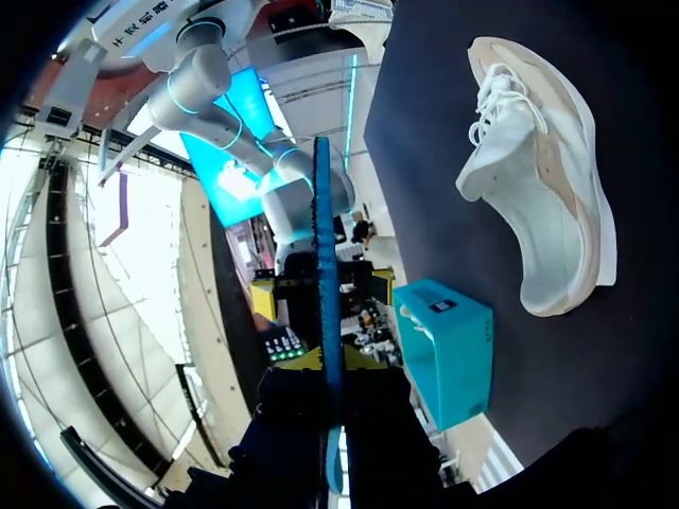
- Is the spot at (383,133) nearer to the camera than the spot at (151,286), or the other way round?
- the spot at (383,133)
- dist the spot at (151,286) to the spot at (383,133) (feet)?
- 17.9 ft
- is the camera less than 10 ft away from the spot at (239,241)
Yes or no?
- no
